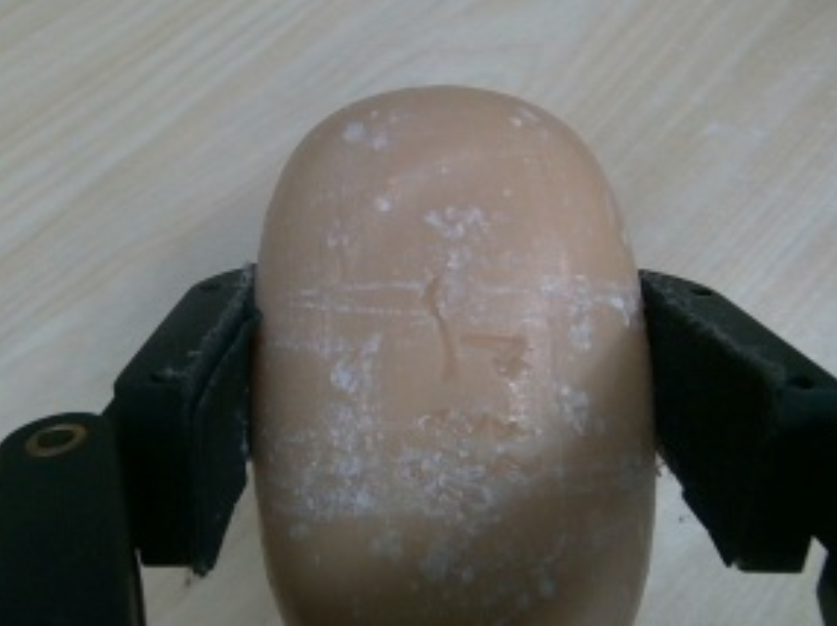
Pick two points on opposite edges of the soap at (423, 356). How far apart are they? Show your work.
Actual size ≈ 5.2 cm
Endpoints: (256, 356), (645, 356)
Apparent size = 645 − 256 = 389 px
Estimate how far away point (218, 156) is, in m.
0.18
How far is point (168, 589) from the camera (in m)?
0.15
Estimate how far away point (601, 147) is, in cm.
19.1
